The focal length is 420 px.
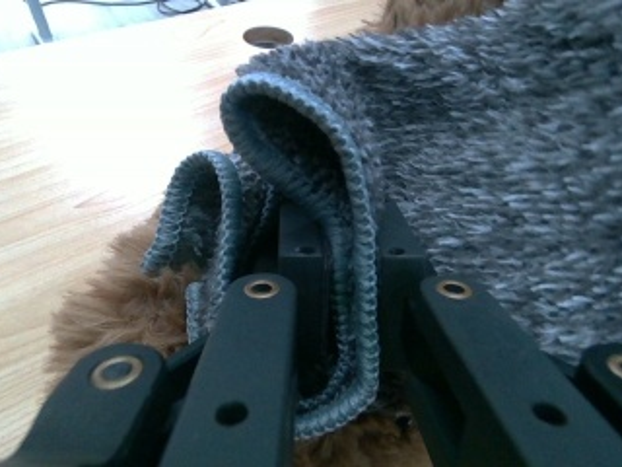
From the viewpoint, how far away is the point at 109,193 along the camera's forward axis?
0.254 m

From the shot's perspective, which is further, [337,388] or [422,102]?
[422,102]

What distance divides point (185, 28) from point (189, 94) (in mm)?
121

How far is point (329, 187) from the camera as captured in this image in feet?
0.312

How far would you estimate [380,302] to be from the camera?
0.283 feet

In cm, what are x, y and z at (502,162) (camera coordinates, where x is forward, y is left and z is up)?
(13.5, -6.1, 2.3)

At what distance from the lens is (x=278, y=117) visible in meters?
0.094

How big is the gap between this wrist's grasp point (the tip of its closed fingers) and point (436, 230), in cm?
4.4

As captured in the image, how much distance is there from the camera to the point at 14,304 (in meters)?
0.200

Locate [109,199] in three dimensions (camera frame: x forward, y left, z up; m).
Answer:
(0.251, 0.121, 0.020)

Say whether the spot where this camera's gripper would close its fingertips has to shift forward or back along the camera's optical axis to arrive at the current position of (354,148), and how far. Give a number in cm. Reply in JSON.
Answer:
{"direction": "back", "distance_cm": 2.0}

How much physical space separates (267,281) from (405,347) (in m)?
0.031

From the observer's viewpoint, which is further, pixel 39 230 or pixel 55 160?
pixel 55 160

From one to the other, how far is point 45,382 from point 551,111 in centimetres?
22.0

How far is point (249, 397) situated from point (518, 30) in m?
0.142

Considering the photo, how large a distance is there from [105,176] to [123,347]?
22.9cm

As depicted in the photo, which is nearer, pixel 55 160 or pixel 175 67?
pixel 55 160

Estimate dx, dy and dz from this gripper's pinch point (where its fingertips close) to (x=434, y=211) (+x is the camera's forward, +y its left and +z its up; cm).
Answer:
(2.8, -3.6, 0.3)

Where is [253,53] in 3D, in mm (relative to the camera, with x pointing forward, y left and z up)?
(389, 53, 166)

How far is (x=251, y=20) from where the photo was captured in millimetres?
435

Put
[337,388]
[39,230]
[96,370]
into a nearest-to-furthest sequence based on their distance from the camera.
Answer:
[96,370], [337,388], [39,230]

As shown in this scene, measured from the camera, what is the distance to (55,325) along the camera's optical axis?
7.56 inches

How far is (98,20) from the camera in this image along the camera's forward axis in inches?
68.37

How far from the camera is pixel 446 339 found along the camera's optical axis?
66mm

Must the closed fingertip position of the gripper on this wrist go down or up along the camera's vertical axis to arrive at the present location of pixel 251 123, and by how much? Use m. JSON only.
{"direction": "up", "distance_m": 0.019}

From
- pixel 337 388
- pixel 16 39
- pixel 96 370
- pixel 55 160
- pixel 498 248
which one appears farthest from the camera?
pixel 16 39
